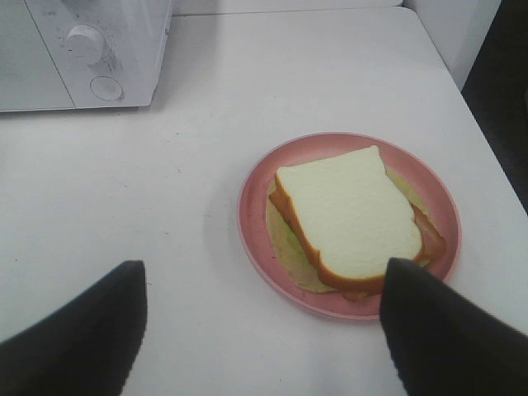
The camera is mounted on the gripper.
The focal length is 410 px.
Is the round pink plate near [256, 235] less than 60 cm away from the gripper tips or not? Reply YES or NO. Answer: YES
